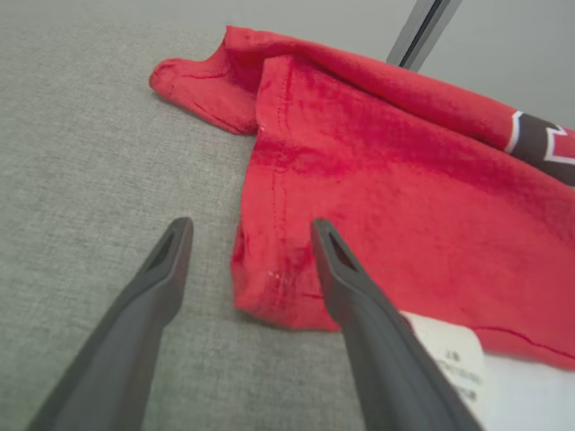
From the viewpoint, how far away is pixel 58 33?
20.0 cm

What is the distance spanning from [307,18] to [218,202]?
1.732ft

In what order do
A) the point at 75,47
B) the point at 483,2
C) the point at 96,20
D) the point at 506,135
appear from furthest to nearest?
the point at 483,2, the point at 96,20, the point at 75,47, the point at 506,135

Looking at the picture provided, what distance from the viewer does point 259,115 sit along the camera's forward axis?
155 millimetres

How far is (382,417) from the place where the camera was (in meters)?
0.06

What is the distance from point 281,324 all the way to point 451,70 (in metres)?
0.67

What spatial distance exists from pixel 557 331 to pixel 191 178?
0.541 ft

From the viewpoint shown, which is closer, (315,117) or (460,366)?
(460,366)

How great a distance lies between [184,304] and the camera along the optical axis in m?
0.10

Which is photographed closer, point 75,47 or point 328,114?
point 328,114

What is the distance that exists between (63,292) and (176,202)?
5.2 cm

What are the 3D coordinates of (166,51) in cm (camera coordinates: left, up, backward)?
(8.8, 11.9, -21.8)

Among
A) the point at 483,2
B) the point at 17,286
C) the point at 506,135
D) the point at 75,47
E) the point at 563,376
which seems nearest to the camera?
the point at 17,286

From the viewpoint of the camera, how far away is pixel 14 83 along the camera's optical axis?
0.494 feet

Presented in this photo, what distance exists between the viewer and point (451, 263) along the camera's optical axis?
139 mm

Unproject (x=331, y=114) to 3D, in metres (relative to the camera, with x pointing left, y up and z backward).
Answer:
(-0.022, 0.053, -0.165)

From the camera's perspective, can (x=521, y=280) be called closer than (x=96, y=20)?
Yes

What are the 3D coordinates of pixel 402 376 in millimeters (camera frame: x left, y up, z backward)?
(-22, -30, -62)

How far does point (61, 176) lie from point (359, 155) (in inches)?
5.42

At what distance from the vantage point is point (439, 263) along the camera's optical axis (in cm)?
13.7

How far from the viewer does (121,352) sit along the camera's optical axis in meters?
0.06

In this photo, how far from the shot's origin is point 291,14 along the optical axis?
53.0 centimetres

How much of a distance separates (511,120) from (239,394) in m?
0.17
